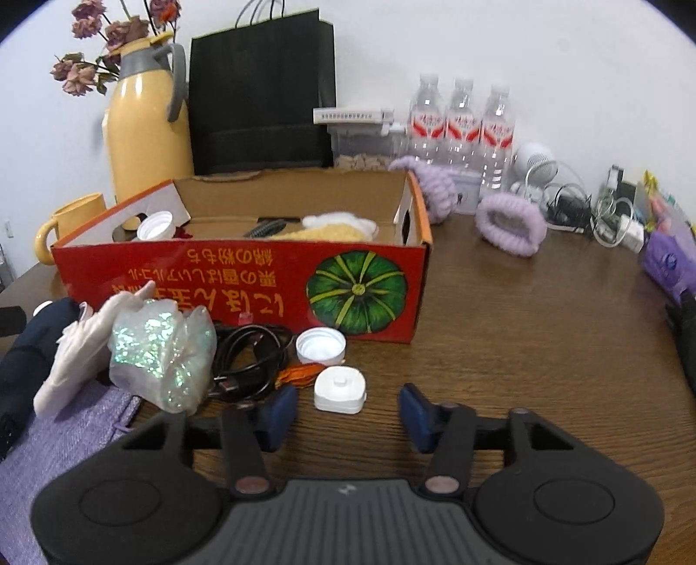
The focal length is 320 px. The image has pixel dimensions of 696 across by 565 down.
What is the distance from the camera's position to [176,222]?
0.38m

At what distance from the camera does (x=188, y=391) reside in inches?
5.79

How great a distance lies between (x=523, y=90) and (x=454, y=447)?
2.060ft

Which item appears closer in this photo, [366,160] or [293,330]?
[293,330]

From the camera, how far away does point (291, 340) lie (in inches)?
7.80

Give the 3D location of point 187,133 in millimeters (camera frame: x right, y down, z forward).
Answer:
(-250, -278, 399)

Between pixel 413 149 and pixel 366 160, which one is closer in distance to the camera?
pixel 366 160

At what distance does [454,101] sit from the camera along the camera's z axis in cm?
44.7

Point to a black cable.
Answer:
(247,360)

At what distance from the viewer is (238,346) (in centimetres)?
19.7

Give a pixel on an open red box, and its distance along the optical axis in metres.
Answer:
(244,286), 0.193 metres

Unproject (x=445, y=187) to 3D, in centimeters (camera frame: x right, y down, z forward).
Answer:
(12.1, -15.8, 37.2)

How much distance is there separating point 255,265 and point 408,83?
19.55 inches

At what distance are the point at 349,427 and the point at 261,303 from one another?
0.10 meters

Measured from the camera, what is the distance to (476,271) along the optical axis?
0.30 m

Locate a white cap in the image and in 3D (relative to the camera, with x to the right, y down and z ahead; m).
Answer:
(157, 226), at (-0.189, -0.085, 0.271)

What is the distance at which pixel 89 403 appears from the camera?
0.470 feet

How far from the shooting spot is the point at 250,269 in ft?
0.61

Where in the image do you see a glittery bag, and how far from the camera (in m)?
(160,352), 0.138 m

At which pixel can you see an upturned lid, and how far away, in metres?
(320,345), 0.194 metres

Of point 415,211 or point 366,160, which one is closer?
point 415,211

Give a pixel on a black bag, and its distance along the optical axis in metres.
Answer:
(260, 91), 0.414 metres

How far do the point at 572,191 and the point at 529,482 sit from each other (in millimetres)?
613
